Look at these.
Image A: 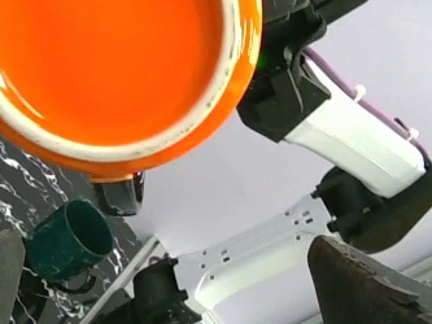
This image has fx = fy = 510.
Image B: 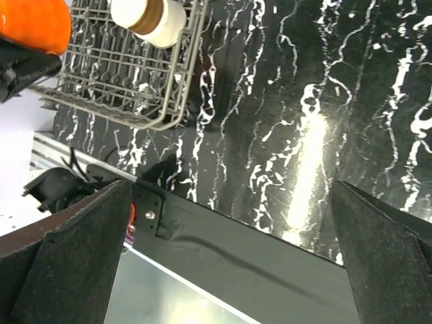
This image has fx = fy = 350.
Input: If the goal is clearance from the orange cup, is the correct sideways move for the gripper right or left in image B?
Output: right
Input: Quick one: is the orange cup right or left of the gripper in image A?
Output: left
